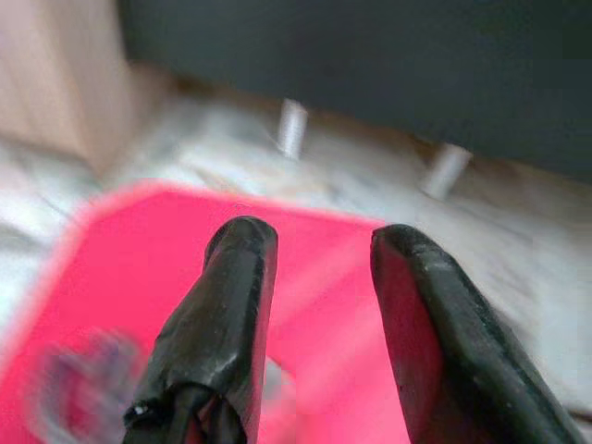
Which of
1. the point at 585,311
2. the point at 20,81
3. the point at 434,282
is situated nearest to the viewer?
the point at 434,282

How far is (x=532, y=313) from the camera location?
31.11 inches

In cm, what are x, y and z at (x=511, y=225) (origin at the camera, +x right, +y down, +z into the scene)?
(53.8, 2.4, 91.5)

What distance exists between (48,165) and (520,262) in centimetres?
106.8

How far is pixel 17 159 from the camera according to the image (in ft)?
2.527

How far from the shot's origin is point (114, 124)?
84.2 cm

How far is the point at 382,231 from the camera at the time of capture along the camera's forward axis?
0.314ft

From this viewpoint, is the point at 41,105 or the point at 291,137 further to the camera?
the point at 291,137

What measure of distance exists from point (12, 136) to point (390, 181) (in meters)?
0.861

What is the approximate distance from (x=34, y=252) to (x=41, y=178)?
18.7cm

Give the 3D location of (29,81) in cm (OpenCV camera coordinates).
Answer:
(-44.3, -22.2, 61.5)

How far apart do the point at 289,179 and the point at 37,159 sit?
541 millimetres

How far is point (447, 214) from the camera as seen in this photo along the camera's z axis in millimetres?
896

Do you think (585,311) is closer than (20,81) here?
No

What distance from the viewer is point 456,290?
6.4cm

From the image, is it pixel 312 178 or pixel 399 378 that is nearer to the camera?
pixel 399 378

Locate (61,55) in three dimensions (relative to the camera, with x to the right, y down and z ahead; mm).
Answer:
(-389, -267, 614)

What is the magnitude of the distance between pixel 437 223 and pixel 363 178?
206 mm

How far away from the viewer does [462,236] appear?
865 millimetres

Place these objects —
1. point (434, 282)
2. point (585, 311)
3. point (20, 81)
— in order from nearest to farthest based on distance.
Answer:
point (434, 282) → point (20, 81) → point (585, 311)

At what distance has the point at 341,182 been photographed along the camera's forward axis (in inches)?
35.25

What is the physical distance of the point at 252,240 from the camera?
0.249 ft

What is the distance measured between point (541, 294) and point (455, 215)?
25.1 centimetres
